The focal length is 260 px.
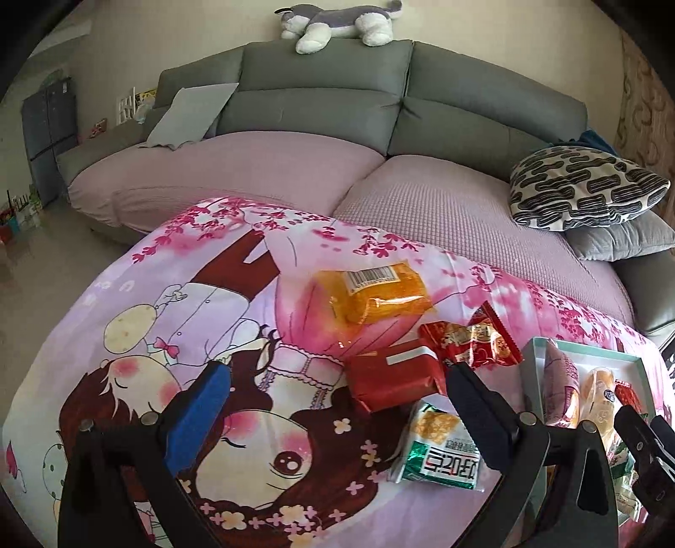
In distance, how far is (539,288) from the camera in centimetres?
29.8

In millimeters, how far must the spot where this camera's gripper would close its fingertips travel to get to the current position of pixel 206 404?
70

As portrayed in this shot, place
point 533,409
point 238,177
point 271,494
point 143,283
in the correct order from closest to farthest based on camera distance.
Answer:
point 271,494 → point 533,409 → point 143,283 → point 238,177

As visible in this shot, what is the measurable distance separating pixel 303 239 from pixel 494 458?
304mm

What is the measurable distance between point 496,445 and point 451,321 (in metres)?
0.20

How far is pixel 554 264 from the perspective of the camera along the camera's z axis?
0.34 meters

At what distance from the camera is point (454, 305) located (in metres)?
0.27

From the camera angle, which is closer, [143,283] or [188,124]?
[143,283]

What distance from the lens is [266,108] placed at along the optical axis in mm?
820

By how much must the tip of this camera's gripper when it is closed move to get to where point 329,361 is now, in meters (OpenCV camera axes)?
(-0.006, 0.025, 0.082)

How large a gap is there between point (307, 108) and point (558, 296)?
95.7cm

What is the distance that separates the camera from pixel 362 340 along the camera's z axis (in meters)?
0.23

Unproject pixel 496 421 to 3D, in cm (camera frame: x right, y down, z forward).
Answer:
(5.2, 4.3, 6.5)

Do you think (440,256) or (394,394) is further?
(440,256)

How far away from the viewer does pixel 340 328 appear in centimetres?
21.6

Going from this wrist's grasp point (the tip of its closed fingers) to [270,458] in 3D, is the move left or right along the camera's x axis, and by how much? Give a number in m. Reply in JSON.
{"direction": "left", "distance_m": 0.046}

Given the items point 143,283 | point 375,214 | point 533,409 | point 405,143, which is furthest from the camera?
point 405,143

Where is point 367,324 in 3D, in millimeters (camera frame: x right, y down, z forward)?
(29, 32, 243)

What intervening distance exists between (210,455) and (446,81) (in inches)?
44.58

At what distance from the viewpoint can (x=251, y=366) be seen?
200 millimetres

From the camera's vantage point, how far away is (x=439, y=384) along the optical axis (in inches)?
6.46

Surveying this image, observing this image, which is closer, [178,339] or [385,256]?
[178,339]

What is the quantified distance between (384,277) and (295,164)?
482 millimetres

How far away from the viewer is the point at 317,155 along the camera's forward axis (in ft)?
2.09

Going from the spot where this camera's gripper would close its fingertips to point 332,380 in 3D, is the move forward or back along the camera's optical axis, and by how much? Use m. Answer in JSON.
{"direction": "forward", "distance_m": 0.071}

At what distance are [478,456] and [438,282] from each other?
7.89 inches

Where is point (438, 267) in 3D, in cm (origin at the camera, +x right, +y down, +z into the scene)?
(12.9, -2.9, 30.7)
